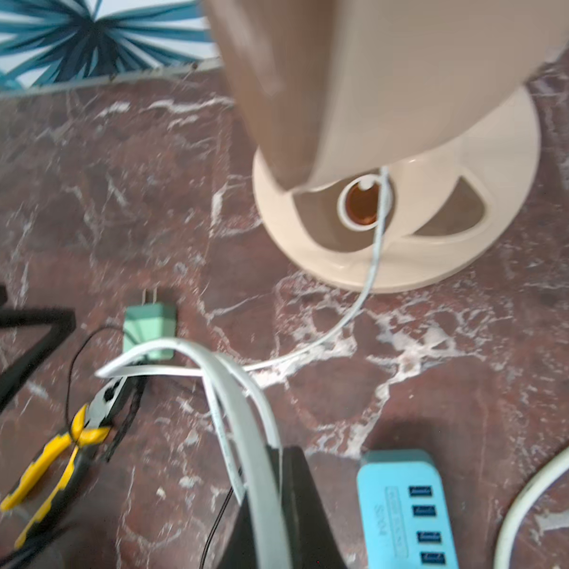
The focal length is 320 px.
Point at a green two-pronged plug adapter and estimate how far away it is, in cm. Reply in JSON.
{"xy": [149, 323], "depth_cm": 28.3}
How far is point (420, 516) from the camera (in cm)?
18.8
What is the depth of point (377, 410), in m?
0.235
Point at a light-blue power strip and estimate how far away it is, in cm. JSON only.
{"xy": [399, 481], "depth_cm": 19.5}
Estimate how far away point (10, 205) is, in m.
0.432
